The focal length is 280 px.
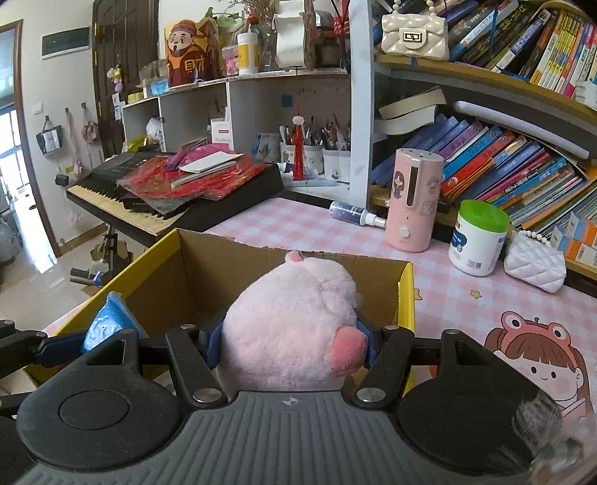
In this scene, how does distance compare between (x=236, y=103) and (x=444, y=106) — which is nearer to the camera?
(x=444, y=106)

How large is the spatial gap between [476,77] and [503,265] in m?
0.34

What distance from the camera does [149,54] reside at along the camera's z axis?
1.14 meters

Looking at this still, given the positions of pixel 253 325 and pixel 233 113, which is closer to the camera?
pixel 253 325

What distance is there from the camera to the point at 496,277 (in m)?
0.37

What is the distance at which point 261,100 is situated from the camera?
2.625ft

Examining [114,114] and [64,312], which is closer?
[64,312]

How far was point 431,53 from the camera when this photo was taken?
34.2 centimetres

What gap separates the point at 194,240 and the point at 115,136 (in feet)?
6.90

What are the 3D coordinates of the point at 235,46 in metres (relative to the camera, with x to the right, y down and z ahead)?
(-0.152, -0.574, 0.629)

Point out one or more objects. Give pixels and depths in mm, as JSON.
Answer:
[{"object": "pink plush toy", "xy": [295, 317], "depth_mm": 106}, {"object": "pink checked tabletop", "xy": [299, 228], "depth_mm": 530}]

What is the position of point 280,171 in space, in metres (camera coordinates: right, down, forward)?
(-0.023, -0.214, 0.757)

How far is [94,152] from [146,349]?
2616 mm

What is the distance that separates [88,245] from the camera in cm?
200.5

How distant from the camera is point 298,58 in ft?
1.41

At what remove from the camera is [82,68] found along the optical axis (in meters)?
1.49

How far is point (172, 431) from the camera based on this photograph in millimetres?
43

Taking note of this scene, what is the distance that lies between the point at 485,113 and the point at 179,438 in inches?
22.59
